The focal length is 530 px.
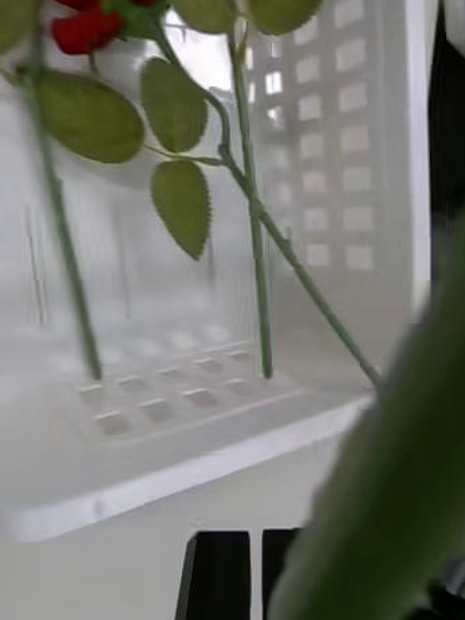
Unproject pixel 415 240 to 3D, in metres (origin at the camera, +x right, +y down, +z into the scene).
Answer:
(0.105, -0.040, 0.300)

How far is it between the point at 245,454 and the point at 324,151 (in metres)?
0.200

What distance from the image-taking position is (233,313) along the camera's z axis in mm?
367

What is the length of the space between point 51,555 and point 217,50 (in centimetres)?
33.8

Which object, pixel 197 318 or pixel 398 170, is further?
pixel 197 318

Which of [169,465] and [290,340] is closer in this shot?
[169,465]

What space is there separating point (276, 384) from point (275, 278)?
0.094 meters

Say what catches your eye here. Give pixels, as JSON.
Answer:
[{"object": "green stem", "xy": [441, 429]}]

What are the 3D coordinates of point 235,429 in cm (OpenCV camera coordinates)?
(0.1, 6.0, 26.9)

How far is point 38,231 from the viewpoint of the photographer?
29.7cm

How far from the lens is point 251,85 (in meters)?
0.348

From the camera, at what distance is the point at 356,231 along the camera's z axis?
1.090 feet

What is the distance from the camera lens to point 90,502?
227 millimetres

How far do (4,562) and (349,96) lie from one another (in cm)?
35.0

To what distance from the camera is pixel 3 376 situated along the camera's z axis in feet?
0.980

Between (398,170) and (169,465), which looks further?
(398,170)

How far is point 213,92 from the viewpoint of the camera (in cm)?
33.7

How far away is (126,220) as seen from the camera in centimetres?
32.2
